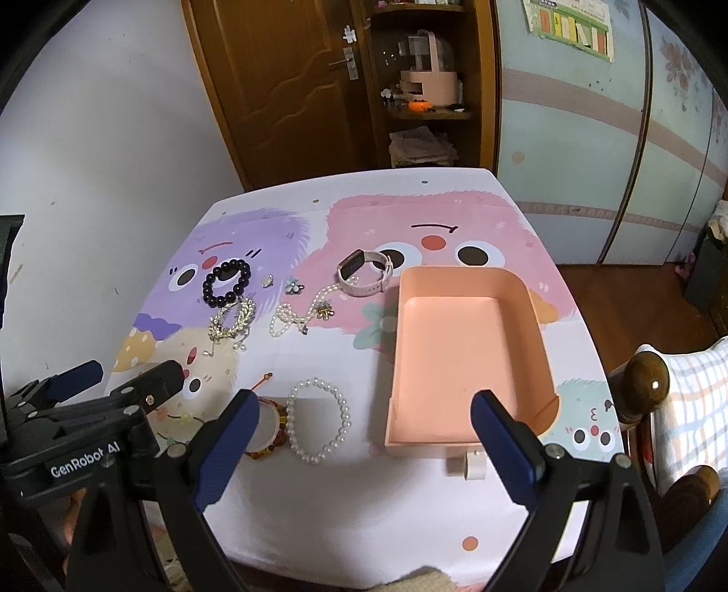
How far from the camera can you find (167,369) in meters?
0.122

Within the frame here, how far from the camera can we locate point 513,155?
0.780 meters

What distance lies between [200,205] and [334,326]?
4.171ft

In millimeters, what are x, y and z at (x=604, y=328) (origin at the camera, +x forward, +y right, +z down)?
(926, 1101, 64)

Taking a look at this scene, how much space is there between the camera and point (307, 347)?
290 mm

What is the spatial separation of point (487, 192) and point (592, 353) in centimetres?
35.0

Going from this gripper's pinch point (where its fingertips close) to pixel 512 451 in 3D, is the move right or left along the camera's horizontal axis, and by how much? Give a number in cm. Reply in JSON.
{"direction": "right", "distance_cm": 4.4}

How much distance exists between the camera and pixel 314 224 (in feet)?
1.453

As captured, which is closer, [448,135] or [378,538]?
[378,538]

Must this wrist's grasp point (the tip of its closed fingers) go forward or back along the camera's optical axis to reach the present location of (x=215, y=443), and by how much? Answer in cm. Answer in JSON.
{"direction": "back", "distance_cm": 6.2}

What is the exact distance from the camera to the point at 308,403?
0.249 meters

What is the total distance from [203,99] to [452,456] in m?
1.779

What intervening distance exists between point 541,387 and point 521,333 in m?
0.066

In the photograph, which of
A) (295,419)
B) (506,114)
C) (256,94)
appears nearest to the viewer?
(295,419)

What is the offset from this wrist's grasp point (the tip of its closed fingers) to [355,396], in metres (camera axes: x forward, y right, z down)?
(0.119, -0.010, 0.039)

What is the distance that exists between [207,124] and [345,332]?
154.8 cm

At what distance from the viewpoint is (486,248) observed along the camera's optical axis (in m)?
0.351

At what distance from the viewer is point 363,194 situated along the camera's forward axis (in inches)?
19.15

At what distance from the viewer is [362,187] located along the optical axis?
0.506 meters

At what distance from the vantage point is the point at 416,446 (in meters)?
0.168

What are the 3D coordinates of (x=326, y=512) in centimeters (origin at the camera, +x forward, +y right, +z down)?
(18.3, -3.1, 16.1)

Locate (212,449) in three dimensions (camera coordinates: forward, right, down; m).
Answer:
(0.065, -0.044, 0.039)

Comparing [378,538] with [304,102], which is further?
[304,102]

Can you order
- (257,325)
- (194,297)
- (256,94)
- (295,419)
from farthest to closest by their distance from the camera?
(256,94)
(194,297)
(257,325)
(295,419)

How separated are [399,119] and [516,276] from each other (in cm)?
137.9

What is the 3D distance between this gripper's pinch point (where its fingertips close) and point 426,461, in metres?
0.121

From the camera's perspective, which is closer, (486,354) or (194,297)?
(486,354)
